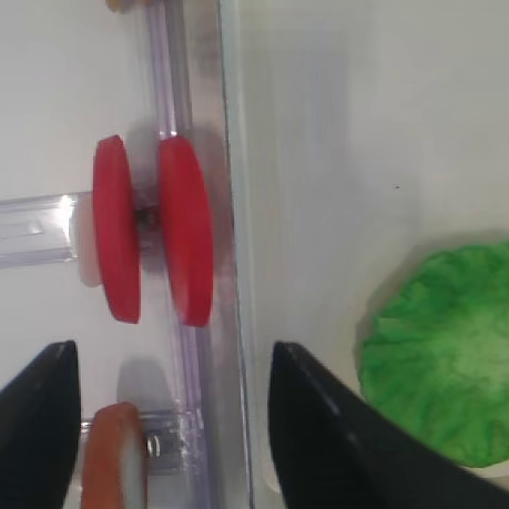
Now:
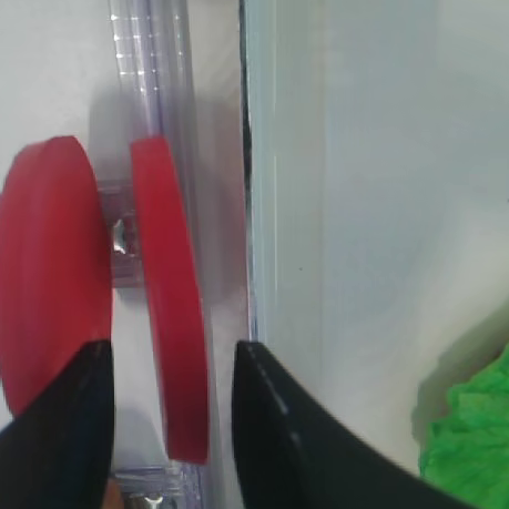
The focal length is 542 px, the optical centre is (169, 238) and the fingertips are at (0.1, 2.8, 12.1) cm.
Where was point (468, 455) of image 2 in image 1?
[392, 368]
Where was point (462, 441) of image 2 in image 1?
[386, 358]
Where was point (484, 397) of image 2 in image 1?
[396, 321]
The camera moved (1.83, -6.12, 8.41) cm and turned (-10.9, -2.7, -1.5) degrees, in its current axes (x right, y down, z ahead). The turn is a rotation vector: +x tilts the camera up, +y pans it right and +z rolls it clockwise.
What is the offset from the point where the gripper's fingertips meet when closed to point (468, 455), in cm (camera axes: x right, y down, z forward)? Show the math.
Match in image 1: (392, 368)
Lens distortion: small
With the camera's turn undone = (392, 368) rotated by (10.9, 2.7, 1.5) degrees = (414, 270)
Shift in y = 270 - 455 = -185 px
Pixels from centre = 270 - 238 = 32 px
Depth = (focal length * move down - pixels from centre * move ahead) / shift = (542 * (-6.12) - 32 * 8.41) / (-185) = (-3317.04 - 269.12) / (-185) = -3586.16 / (-185) = 19.4 cm
Right of the camera = (x - centre x) * depth / focal length = (468 - 169) * 19.4 / 542 = 10.7 cm
Down from the camera = (y - centre y) * depth / focal length = (455 - 238) * 19.4 / 542 = 7.8 cm
From the fingertips = (right, down, depth) - fingertips = (10.7, 7.8, 19.4) - (0.1, 2.8, 12.1) = (10.6, 5.0, 7.3) cm
Is that point where the fingertips would close? no
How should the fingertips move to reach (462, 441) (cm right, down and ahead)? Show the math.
Match in image 1: (386, 358)
Lens distortion: small
With the camera's turn undone = (386, 358) rotated by (10.9, 2.7, 1.5) degrees = (409, 260)
Shift in y = 260 - 441 = -181 px
Pixels from centre = 260 - 238 = 22 px
Depth = (focal length * move down - pixels from centre * move ahead) / shift = (542 * (-6.12) - 22 * 8.41) / (-181) = (-3317.04 - 185.02) / (-181) = -3502.06 / (-181) = 19.3 cm
Right of the camera: about 10.3 cm
Down from the camera: about 7.1 cm
From the fingertips = (right, down, depth) - fingertips = (10.3, 7.1, 19.3) - (0.1, 2.8, 12.1) = (10.2, 4.3, 7.2) cm
Is that point where the fingertips would close? no
